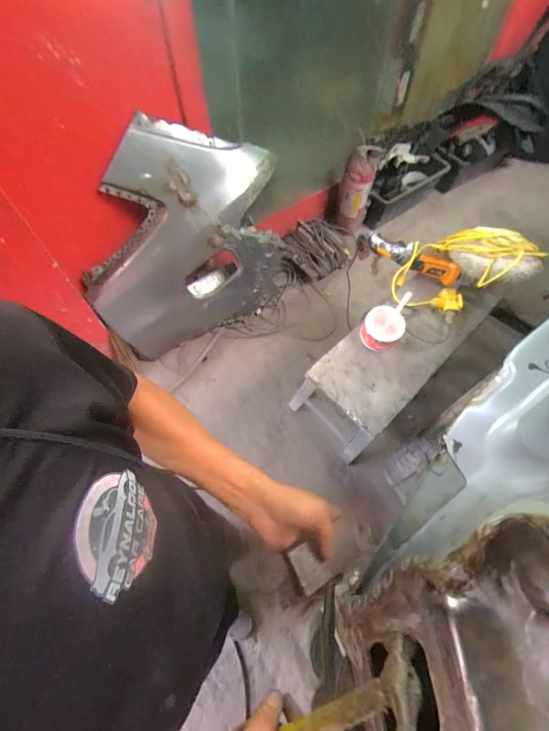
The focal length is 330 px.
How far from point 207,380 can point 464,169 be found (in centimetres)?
201.9

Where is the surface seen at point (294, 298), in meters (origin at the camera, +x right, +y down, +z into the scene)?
(0.104, -0.358, 1.754)

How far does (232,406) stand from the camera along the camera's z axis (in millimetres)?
1503

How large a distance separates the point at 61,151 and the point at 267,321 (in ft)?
3.25

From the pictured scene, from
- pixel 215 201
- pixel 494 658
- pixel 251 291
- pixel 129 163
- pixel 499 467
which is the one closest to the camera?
pixel 494 658

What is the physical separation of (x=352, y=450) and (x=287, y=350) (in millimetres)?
603

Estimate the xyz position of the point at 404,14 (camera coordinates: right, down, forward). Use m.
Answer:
(0.649, -1.746, 1.646)

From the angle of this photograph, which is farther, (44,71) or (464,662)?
(44,71)

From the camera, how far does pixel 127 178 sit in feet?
3.64

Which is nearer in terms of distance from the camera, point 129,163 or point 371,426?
point 371,426

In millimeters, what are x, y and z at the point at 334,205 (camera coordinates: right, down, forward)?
(322, -858, 1770)

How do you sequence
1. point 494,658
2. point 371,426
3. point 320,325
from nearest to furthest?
point 494,658, point 371,426, point 320,325

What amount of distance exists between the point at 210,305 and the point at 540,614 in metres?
1.37

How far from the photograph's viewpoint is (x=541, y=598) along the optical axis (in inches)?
11.54

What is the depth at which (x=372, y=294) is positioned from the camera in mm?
1761

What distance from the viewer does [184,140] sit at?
1.08m

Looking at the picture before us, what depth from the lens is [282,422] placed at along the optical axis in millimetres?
1473

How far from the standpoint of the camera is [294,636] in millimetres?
1096

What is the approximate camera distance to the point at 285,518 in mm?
388

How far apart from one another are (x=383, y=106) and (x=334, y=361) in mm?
1506

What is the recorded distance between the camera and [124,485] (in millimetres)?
254

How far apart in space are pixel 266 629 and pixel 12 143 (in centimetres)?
175.1

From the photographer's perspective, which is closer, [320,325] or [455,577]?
[455,577]
